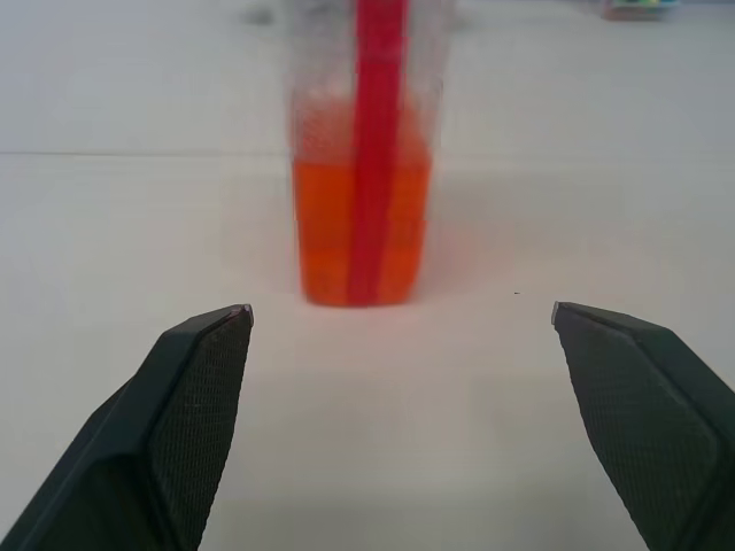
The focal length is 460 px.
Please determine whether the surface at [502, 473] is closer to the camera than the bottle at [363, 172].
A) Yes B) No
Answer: A) Yes
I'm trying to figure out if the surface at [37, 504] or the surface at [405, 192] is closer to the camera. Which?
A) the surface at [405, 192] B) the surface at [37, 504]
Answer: B) the surface at [37, 504]
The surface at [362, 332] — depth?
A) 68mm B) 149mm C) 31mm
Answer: B) 149mm
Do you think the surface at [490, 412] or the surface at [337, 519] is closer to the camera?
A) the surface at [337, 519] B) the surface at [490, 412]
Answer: A) the surface at [337, 519]
